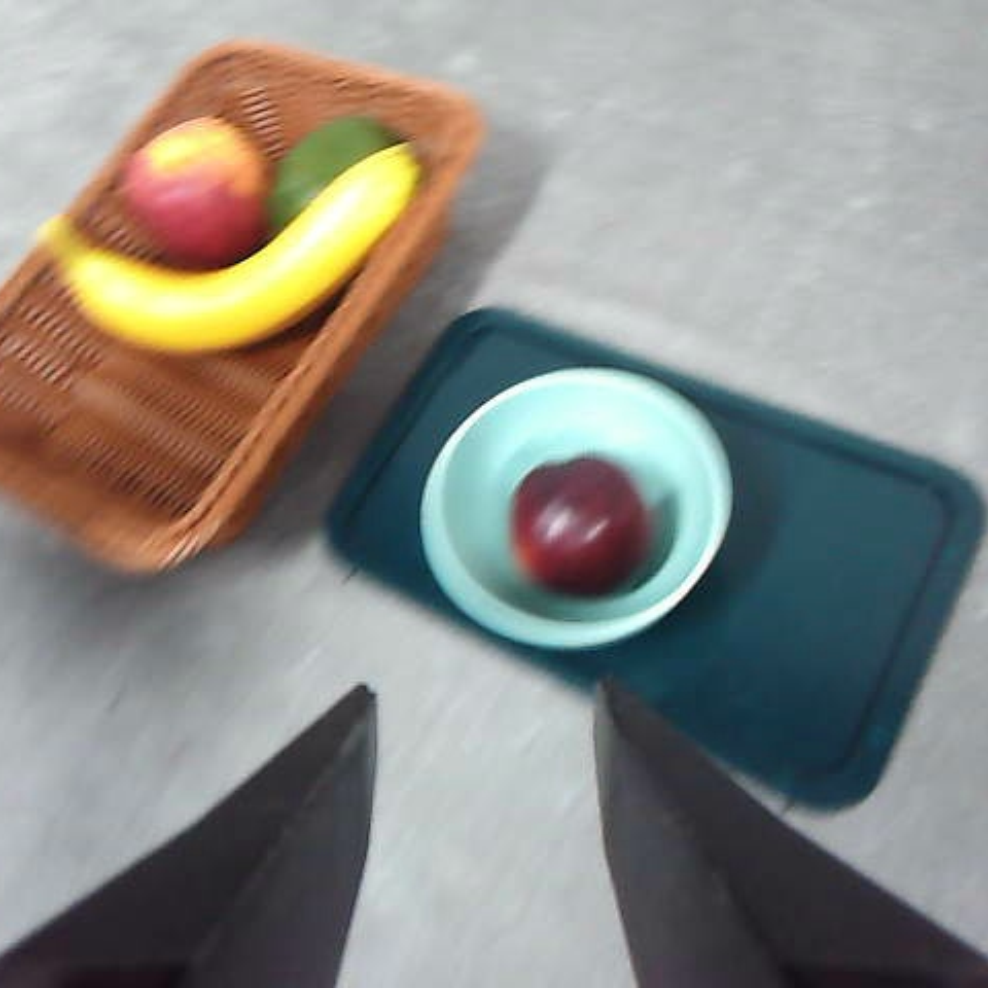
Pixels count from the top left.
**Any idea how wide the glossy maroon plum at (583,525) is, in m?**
Close to 0.056 metres.

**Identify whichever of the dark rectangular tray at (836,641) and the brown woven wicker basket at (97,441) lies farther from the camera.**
Farther: the brown woven wicker basket

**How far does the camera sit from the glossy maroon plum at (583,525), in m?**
0.363 metres, roughly.

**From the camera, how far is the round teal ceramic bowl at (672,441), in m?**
The depth is 0.388 metres.

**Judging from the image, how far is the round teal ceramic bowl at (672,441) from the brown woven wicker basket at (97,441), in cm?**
approx 30.0 centimetres

